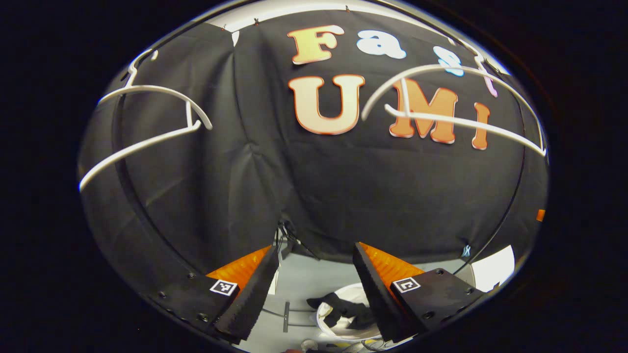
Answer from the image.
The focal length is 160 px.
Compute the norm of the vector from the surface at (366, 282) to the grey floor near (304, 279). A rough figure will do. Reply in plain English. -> Straight-line distance, the surface at (366, 282) to the grey floor near (304, 279): 1.17m.
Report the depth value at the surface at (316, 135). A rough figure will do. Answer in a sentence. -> Relative to the camera, the surface at (316, 135) sits at a depth of 0.70m.
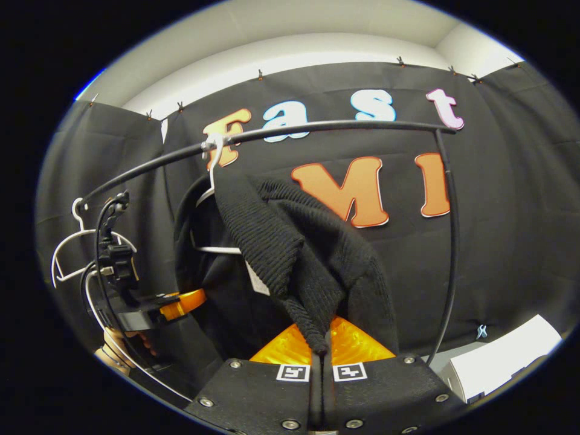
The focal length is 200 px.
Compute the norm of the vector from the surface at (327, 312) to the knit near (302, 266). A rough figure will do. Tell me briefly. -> Straight-line distance, the surface at (327, 312) to the knit near (302, 266): 0.04m.
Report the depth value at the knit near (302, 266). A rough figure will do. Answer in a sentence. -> Relative to the camera, the knit near (302, 266) sits at a depth of 0.14m.
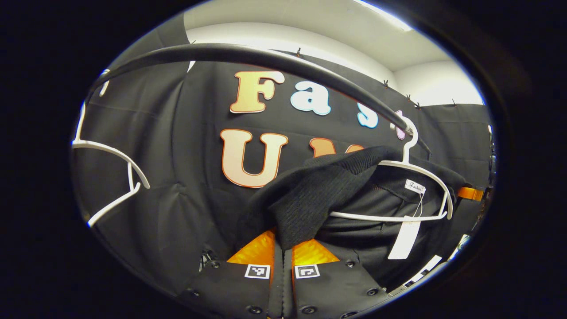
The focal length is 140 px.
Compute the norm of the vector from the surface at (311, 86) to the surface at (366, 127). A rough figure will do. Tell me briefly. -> Straight-line distance, the surface at (311, 86) to the surface at (366, 127): 0.48m.
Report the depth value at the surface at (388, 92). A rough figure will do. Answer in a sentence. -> Relative to the camera, the surface at (388, 92) sits at a depth of 0.85m.
